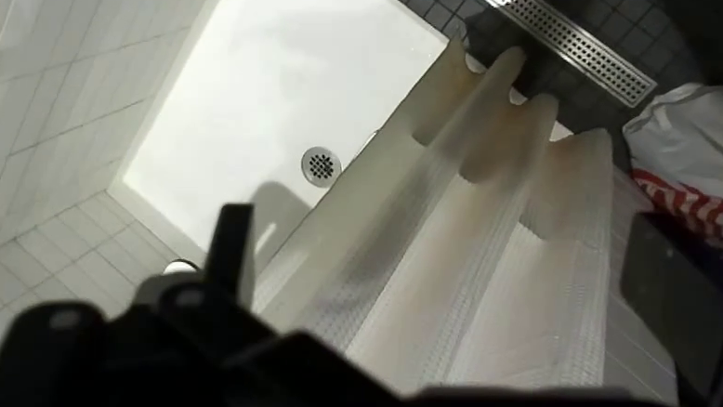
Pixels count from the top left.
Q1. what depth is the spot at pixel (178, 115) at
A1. about 6.4ft

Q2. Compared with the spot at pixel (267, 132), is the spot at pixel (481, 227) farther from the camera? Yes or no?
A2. no

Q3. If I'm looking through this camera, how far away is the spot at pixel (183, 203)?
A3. about 6.8ft

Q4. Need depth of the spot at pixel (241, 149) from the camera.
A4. about 6.3ft

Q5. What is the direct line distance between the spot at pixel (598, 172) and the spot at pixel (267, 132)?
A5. about 3.0ft

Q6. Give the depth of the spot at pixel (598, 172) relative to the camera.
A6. about 4.4ft

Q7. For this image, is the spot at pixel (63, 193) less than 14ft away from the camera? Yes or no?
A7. yes

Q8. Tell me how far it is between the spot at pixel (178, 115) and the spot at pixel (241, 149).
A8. about 0.7ft

